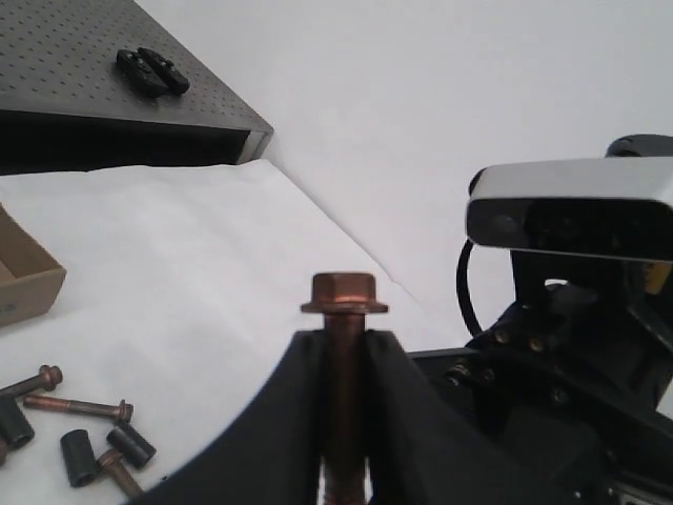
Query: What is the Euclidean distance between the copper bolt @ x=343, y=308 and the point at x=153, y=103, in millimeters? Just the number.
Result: 748
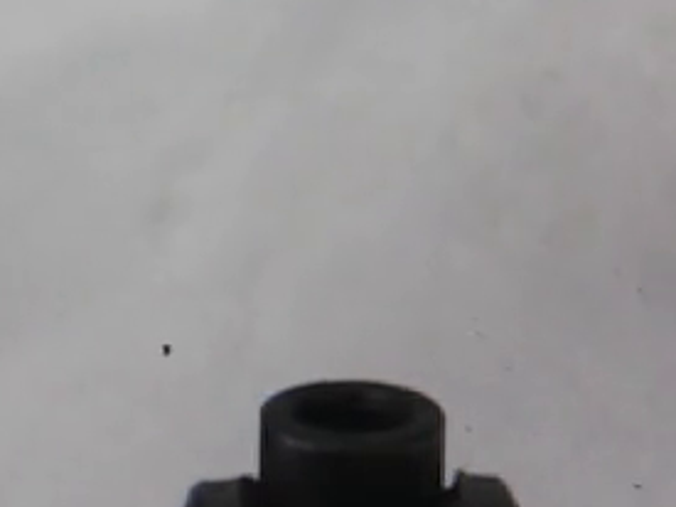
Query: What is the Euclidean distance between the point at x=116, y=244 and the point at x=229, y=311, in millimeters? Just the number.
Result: 59
